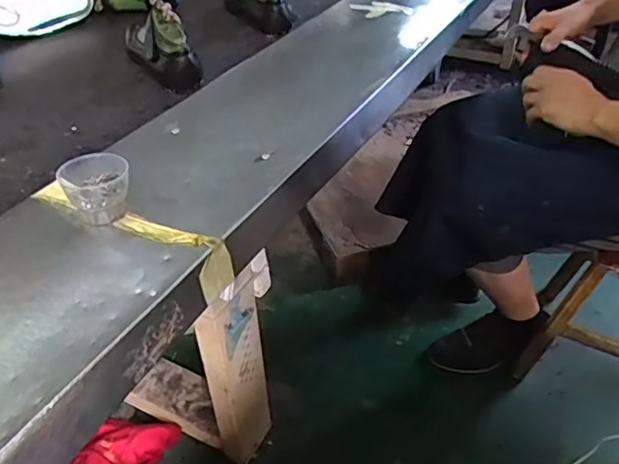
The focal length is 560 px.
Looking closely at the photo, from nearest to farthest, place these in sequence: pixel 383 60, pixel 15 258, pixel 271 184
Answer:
1. pixel 15 258
2. pixel 271 184
3. pixel 383 60

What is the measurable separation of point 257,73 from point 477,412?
2.702 feet

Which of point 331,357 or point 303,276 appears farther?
point 303,276

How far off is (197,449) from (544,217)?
0.75 m

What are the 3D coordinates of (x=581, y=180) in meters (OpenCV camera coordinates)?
(0.392, -0.074, 0.807)

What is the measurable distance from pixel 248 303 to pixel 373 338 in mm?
523

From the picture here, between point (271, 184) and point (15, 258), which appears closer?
point (15, 258)

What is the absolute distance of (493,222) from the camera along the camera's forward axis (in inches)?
35.15

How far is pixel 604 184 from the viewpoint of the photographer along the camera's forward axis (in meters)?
0.79

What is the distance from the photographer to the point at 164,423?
1086 mm

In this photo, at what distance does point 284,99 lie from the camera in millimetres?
841

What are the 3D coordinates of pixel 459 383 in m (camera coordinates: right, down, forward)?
(0.324, 0.328, 1.208)

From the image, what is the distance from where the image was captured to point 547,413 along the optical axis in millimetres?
1188

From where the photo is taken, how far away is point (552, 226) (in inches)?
33.90

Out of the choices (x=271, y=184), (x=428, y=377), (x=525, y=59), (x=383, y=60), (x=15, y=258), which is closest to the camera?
(x=15, y=258)

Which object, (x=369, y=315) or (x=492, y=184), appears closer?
(x=492, y=184)

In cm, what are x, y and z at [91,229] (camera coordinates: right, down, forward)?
(-21.1, -0.3, 54.3)

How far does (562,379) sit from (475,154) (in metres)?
0.59

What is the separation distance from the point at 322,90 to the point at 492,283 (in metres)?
0.50

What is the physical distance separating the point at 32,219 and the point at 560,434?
43.05 inches

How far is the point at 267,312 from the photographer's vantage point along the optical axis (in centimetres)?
136.5

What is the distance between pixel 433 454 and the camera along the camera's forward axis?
111.0 centimetres

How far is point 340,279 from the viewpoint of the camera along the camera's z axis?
142.1cm
